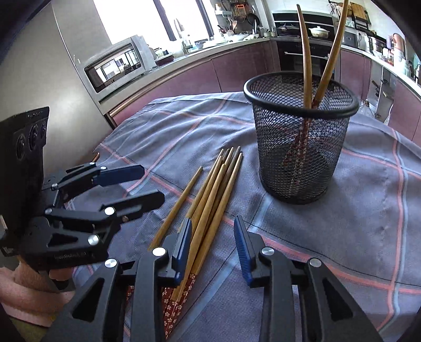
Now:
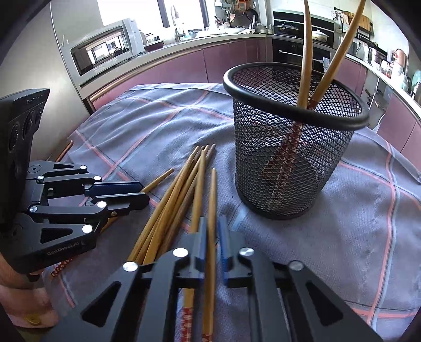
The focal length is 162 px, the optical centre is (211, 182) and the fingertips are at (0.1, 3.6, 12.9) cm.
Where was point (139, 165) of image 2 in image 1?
[172, 169]
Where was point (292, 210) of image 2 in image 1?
[310, 194]
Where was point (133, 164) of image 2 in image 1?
[165, 168]
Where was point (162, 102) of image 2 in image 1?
[184, 113]
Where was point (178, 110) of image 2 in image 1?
[200, 119]
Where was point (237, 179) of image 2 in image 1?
[261, 172]
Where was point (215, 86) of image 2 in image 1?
[231, 95]
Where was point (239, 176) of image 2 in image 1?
[262, 170]
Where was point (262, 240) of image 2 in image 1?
[286, 222]
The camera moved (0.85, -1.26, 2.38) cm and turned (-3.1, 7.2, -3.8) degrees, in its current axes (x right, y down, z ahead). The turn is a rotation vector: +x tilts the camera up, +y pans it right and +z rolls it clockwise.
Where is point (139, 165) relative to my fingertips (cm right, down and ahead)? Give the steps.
Same point in image 1: (172, 169)
Lens distortion: too large to triangulate
Depth by eye ~ 18.1 cm
Right of the camera ~ -8.6 cm
Down from the camera ~ -2.0 cm
From the fingertips = (right, down, depth) - fingertips = (-8.6, -2.0, 18.1) - (0.1, 3.6, 12.9) = (-8.7, -5.6, 5.2) cm
Between the fingers? no
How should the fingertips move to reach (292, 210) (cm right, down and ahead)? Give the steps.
Same point in image 1: (310, 194)
Lens distortion: large, but it has little effect on this depth
Corrected for the turn = (310, 194) rotated by (3.1, -7.2, 3.8) degrees = (283, 190)
Shift in y = 190 - 210 = -20 px
Pixels from centre = 190 - 182 = 8 px
Depth = (focal length * move down - pixels from centre * move ahead) / shift = (162 * (-1.26) - 8 * 2.38) / (-20) = (-204.12 - 19.04) / (-20) = -223.16 / (-20) = 11.2 cm
Right of the camera ~ 6.2 cm
Down from the camera ~ 2.1 cm
From the fingertips = (right, down, depth) - fingertips = (6.2, 2.1, 11.2) - (0.1, 3.6, 12.9) = (6.1, -1.5, -1.7) cm
Between the fingers? no
